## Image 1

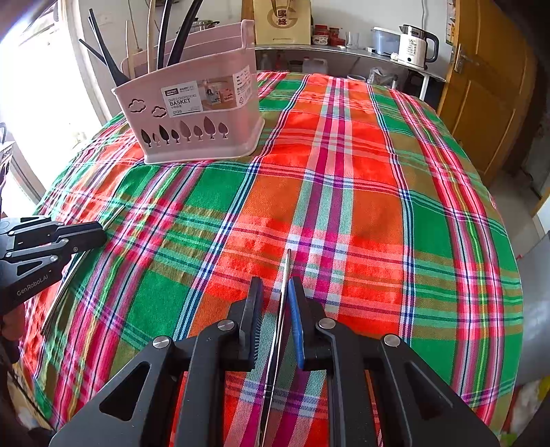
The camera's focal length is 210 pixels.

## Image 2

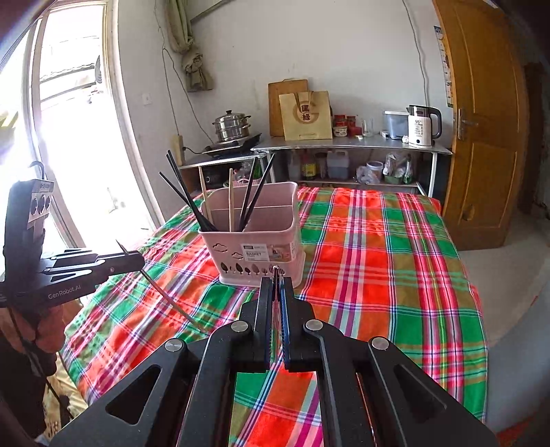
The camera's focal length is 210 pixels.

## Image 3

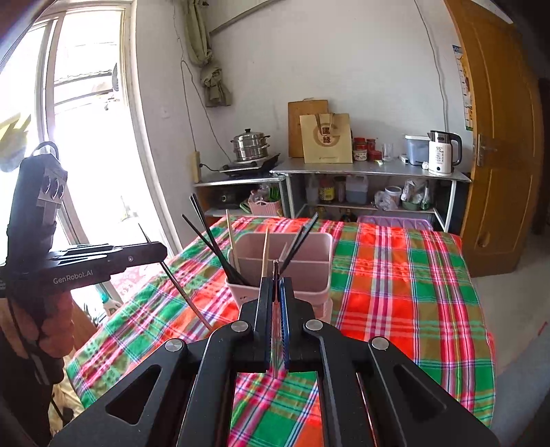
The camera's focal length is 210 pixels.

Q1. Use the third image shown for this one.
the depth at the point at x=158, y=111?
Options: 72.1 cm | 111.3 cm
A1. 111.3 cm

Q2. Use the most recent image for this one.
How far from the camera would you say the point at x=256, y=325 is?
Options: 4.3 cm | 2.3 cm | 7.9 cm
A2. 7.9 cm

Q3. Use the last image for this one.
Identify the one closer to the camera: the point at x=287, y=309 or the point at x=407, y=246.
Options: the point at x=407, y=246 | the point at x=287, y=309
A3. the point at x=287, y=309

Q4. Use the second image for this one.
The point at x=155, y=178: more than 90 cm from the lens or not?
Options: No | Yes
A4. Yes

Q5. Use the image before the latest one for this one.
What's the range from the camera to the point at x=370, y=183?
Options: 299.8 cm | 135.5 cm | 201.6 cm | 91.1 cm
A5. 135.5 cm

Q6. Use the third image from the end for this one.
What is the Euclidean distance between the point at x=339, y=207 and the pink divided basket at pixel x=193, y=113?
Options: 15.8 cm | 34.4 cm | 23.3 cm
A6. 15.8 cm

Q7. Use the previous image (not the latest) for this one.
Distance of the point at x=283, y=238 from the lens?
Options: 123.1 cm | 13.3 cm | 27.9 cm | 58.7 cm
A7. 27.9 cm

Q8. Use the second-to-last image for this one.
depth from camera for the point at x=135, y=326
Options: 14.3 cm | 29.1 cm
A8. 29.1 cm

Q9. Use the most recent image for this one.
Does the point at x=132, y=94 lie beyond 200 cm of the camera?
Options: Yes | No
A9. No

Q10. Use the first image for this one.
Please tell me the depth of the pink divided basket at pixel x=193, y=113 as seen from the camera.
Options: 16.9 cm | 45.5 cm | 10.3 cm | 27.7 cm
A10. 16.9 cm

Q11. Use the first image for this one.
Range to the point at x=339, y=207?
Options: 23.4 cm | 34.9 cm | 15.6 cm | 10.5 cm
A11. 15.6 cm

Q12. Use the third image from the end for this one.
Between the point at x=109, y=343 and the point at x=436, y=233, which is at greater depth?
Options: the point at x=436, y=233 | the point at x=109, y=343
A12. the point at x=436, y=233

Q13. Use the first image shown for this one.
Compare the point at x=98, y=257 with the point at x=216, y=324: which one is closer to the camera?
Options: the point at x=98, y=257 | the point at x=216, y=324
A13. the point at x=216, y=324

